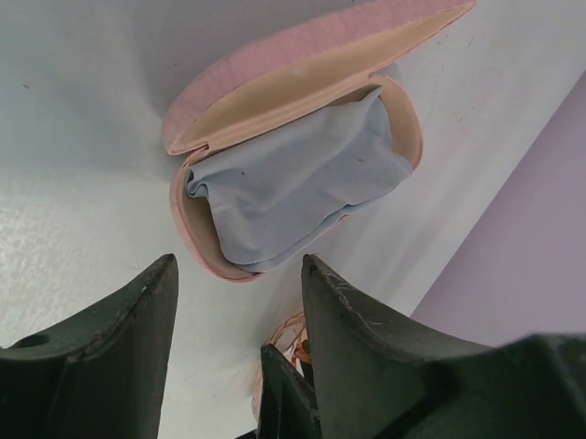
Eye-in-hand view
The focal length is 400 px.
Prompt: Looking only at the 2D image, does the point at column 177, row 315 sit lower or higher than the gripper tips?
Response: Lower

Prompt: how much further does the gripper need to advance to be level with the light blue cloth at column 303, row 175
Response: 0.063 meters

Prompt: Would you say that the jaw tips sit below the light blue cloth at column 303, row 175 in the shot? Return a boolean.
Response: True

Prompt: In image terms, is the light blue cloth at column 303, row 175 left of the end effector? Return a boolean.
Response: False

